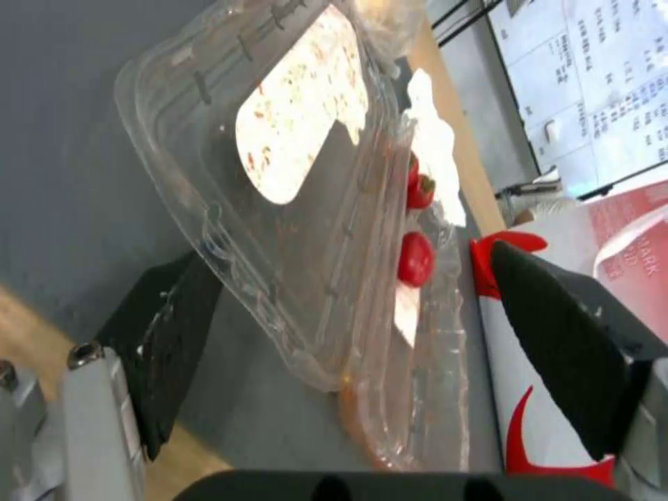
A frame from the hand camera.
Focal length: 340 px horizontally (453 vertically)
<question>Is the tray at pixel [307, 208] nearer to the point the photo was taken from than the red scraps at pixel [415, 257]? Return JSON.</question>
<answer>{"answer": true}</answer>
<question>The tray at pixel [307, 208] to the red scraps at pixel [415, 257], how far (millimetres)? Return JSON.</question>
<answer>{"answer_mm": 78}</answer>
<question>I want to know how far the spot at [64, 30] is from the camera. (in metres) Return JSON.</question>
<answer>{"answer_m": 0.100}</answer>
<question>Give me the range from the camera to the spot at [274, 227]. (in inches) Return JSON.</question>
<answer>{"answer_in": 5.9}</answer>
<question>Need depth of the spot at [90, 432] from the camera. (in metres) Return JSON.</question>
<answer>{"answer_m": 0.060}</answer>
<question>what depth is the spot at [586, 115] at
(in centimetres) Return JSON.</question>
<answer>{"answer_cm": 256.8}</answer>
